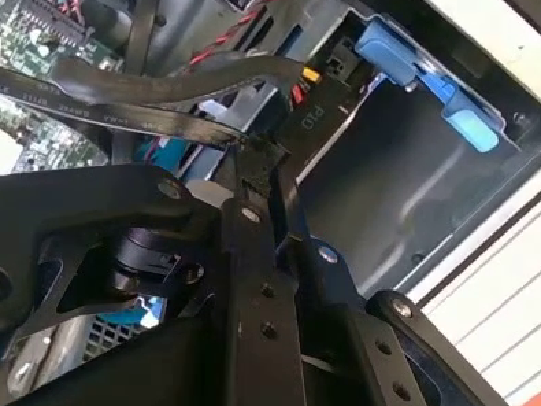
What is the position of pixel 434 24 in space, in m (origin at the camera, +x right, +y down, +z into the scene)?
(0.042, -0.046, 0.143)

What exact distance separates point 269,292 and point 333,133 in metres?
0.08

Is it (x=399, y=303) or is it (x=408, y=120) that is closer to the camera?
(x=399, y=303)

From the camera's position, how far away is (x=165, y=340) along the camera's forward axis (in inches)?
3.17

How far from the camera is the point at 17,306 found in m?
0.07

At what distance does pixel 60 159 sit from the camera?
0.962ft

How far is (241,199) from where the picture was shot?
11.8 centimetres

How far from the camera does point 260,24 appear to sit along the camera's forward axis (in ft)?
0.68

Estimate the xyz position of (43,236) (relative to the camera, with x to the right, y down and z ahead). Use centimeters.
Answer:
(-3.4, 0.5, 7.9)

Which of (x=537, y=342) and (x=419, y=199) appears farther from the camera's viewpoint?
(x=537, y=342)

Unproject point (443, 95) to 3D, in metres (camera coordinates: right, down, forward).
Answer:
(0.052, -0.032, 0.166)

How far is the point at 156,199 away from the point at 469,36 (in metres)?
0.08

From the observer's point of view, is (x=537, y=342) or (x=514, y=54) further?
(x=537, y=342)

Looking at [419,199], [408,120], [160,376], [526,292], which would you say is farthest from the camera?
[526,292]

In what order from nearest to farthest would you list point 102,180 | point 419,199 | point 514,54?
point 102,180, point 514,54, point 419,199

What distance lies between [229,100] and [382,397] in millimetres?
139

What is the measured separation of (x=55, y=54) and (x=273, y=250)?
211 millimetres

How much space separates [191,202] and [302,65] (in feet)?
0.19

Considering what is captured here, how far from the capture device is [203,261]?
10.7 cm

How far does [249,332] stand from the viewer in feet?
0.26

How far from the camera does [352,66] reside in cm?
15.0

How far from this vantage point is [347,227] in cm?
22.3
